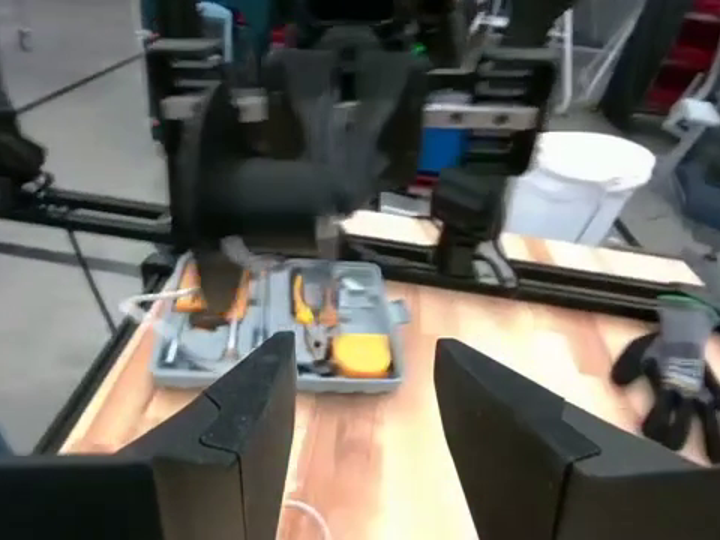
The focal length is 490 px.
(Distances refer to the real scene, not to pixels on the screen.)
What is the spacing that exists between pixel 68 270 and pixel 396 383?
1.600 m

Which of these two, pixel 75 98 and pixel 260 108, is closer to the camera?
pixel 260 108

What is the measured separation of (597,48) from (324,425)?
499.5 cm

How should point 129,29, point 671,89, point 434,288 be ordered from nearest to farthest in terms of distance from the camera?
point 434,288
point 671,89
point 129,29

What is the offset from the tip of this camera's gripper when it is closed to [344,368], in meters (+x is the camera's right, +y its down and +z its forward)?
(-0.018, 0.077, 0.367)

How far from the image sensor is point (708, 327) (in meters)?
0.604

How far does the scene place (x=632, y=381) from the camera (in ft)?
1.838

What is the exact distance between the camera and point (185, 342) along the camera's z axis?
1.564 ft

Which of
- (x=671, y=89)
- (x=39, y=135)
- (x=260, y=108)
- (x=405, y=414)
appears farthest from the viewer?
(x=671, y=89)

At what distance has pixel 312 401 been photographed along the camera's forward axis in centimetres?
46.8

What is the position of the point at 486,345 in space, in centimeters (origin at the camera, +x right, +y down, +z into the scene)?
(14.6, 8.8, 57.7)

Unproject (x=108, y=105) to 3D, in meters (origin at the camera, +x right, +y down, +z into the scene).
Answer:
(-1.560, -1.020, 2.891)

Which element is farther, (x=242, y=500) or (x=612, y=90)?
(x=612, y=90)

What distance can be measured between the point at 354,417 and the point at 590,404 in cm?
25.6

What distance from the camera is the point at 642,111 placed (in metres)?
3.849

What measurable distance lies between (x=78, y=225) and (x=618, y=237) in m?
2.544

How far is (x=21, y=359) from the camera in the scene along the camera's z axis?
4.328ft

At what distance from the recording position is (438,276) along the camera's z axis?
650 mm

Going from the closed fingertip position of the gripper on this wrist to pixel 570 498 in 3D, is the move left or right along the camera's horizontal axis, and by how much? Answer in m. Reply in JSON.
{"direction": "right", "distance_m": 0.024}

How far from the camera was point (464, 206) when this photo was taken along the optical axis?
59.0 cm

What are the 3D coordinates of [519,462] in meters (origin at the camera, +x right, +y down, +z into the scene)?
(0.023, 0.028, 0.072)

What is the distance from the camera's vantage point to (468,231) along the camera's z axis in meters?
0.619

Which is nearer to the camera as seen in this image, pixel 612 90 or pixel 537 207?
pixel 537 207

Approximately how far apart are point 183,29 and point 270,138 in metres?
0.364

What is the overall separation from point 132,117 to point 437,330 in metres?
2.815

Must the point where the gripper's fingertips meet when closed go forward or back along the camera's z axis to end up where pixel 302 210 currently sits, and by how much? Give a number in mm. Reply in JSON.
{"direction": "forward", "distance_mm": 24}

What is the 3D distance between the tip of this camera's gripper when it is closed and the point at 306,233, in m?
0.043
